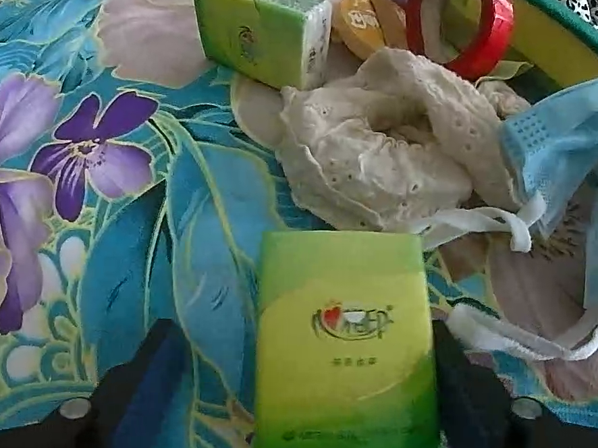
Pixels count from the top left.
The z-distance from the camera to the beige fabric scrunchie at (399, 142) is 0.136 metres.
